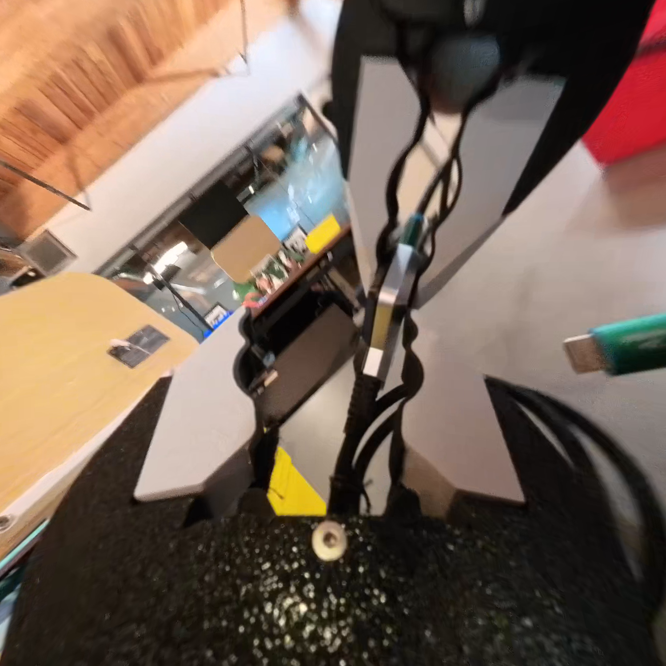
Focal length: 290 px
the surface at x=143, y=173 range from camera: 331.9 cm
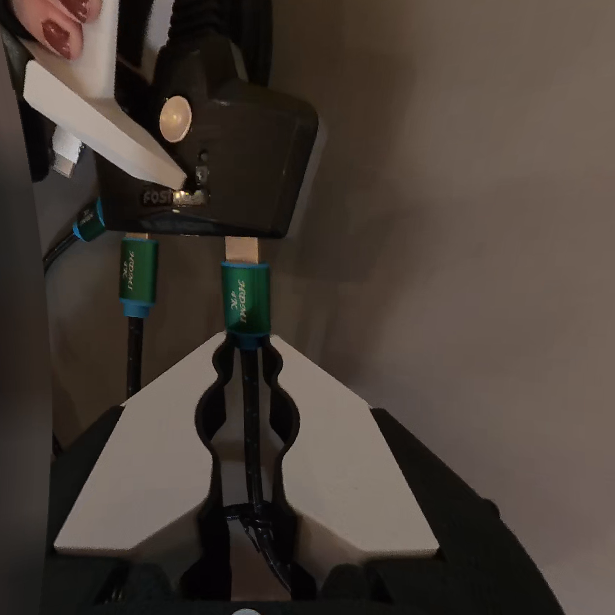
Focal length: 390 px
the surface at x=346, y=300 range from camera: 17.5 cm
